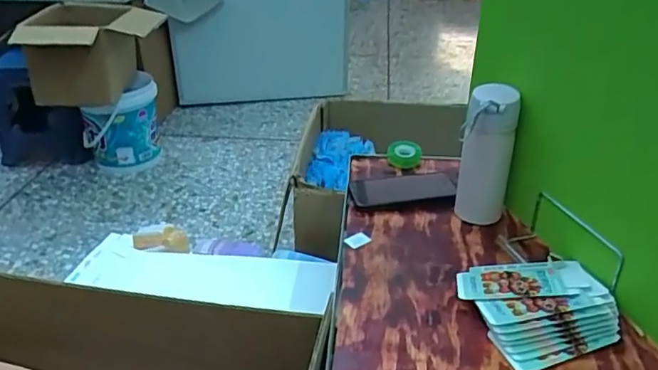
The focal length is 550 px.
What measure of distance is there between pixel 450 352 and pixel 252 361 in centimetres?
31.9

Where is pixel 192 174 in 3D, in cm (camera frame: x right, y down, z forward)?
(-54.7, -4.1, 219.5)

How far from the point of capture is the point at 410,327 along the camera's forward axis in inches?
24.47

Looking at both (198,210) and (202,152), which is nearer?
(198,210)

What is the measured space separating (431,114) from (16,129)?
1.958 metres

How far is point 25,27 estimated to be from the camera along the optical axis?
1.772m

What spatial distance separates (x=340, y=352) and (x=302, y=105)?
2.071m

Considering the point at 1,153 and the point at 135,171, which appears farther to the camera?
the point at 1,153

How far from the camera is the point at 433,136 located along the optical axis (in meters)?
1.391

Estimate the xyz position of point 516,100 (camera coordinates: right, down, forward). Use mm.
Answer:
(239, -107, 697)

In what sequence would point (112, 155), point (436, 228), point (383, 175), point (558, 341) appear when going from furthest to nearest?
point (112, 155) > point (383, 175) > point (436, 228) > point (558, 341)

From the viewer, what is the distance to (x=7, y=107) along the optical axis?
2.418 m

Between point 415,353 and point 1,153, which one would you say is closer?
point 415,353

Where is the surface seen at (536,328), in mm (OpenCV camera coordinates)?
(225, 155, 593)

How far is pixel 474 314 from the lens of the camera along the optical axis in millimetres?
635

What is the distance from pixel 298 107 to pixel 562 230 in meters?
1.973

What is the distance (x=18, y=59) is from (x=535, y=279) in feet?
7.067

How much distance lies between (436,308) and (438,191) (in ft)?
0.784

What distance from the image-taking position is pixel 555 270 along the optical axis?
66.6cm

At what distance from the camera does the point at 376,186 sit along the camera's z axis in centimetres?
88.7

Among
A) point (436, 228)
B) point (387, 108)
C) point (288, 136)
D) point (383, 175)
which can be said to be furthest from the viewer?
point (288, 136)

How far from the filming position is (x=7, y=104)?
239.1 cm

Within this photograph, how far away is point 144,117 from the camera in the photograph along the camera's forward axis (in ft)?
7.246
